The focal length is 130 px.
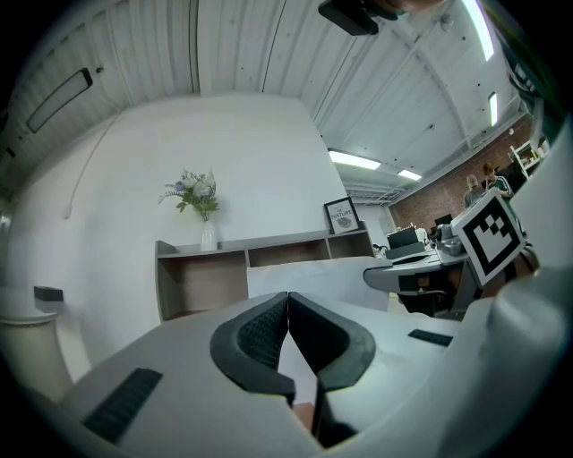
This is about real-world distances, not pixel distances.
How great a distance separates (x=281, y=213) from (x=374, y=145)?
2854 mm

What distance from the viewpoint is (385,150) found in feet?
7.77

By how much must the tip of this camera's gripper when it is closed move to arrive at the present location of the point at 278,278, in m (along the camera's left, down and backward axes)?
(0.018, 0.007, -0.047)

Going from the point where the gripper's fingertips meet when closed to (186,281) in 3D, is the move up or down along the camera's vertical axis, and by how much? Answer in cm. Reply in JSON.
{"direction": "down", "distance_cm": 16.3}

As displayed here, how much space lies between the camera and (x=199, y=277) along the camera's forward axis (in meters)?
0.48

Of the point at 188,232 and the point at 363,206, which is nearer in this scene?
the point at 188,232

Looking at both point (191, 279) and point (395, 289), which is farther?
point (191, 279)

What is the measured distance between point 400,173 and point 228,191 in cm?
385.5

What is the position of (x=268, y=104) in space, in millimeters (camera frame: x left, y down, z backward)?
(182, -1189, -1020)

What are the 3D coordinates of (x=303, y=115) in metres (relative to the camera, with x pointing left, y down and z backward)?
(-0.154, -1.097, -1.091)

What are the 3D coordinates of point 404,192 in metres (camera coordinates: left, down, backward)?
(-4.819, -1.466, -4.468)

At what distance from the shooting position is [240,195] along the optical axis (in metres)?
0.65

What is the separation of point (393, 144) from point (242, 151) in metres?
3.21

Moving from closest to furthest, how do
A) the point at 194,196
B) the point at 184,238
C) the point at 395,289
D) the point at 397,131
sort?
1. the point at 395,289
2. the point at 194,196
3. the point at 184,238
4. the point at 397,131

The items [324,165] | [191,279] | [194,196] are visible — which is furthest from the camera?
[324,165]

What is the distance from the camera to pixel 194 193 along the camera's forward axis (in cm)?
42.0

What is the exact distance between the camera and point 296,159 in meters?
0.83

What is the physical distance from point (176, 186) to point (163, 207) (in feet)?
0.89

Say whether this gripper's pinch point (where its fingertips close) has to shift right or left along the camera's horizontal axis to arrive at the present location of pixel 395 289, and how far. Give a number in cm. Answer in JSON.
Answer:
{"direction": "right", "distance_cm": 12.2}

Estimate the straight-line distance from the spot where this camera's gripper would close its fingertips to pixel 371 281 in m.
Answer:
0.12

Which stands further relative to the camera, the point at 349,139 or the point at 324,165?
the point at 349,139

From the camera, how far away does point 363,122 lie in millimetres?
1691

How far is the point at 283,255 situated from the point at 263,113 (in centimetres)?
117.2

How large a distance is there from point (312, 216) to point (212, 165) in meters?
0.62

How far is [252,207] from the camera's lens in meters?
0.64

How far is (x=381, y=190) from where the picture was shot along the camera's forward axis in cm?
396.3

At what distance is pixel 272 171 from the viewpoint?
74.8 cm
